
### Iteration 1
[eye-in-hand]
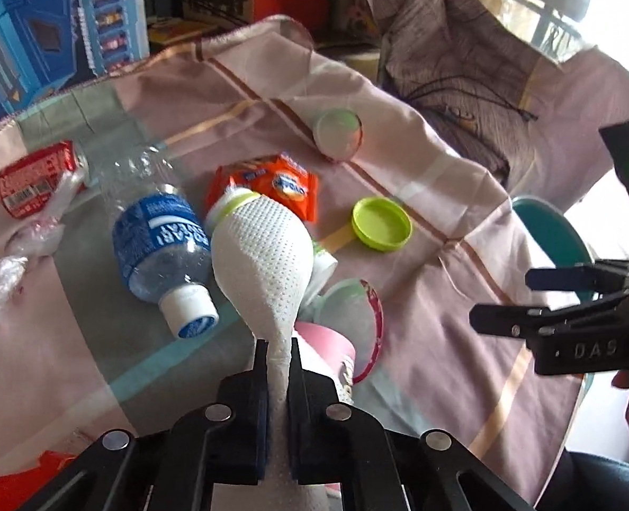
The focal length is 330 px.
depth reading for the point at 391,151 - 0.356 m
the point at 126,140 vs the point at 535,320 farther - the point at 126,140
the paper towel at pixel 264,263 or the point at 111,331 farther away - the point at 111,331

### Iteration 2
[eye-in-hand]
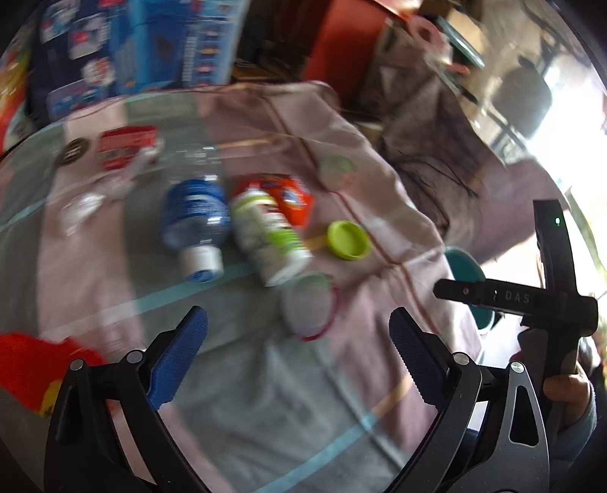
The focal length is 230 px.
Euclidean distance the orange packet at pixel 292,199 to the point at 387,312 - 0.177 m
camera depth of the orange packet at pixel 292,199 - 0.268 m
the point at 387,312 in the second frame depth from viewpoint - 0.258 m
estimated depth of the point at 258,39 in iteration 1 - 0.419 m
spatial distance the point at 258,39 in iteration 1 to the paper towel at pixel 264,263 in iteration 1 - 0.453 m
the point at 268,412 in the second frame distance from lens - 0.165 m
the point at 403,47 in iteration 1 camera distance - 0.537 m
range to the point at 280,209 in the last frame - 0.263 m
